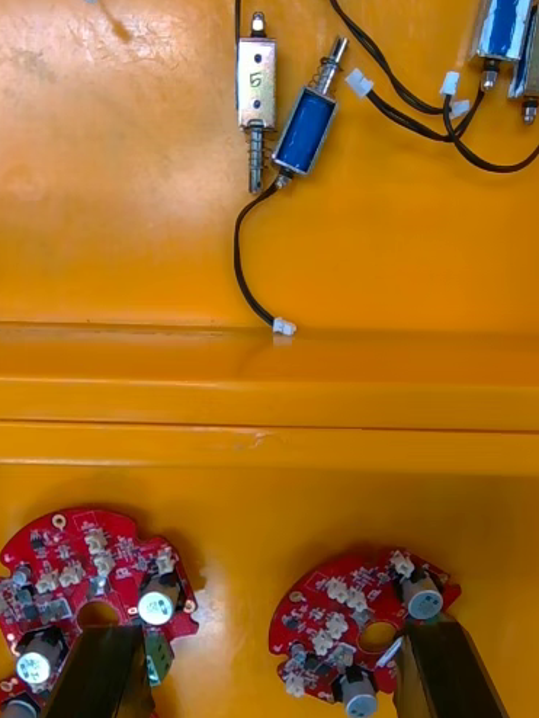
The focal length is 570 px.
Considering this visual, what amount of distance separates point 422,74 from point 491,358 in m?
0.112

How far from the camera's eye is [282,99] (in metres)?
0.221

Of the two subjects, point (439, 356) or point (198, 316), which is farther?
point (198, 316)

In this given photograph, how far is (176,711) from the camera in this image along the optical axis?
0.943 ft

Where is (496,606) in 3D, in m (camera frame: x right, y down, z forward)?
(0.111, 0.122, 0.274)

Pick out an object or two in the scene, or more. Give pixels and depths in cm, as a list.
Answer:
- circuit boards (359, 628): 26.3 cm

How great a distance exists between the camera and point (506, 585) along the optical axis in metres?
0.271

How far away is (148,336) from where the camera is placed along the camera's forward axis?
23.1cm

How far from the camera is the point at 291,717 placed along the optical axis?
0.948ft

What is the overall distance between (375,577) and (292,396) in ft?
0.403

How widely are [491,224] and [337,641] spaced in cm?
20.0

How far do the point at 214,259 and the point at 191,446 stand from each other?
8.5 centimetres

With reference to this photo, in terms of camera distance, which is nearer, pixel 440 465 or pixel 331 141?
pixel 440 465

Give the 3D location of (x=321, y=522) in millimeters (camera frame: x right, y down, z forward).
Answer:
(24, 76, 262)

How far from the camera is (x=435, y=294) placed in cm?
23.9

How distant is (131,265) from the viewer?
0.774 ft

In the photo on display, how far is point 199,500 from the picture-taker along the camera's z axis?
259 millimetres
